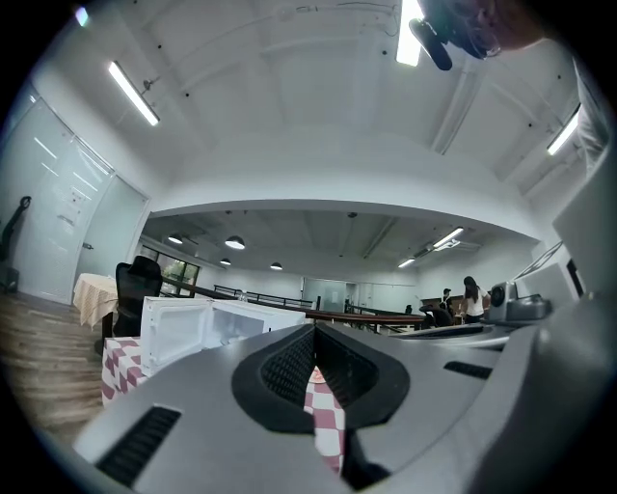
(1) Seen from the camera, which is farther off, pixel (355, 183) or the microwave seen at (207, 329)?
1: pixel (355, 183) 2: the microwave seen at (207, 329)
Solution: 1
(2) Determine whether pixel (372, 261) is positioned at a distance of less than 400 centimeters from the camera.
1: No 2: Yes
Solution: 1
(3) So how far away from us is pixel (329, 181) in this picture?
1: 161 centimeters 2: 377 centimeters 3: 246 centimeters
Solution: 1
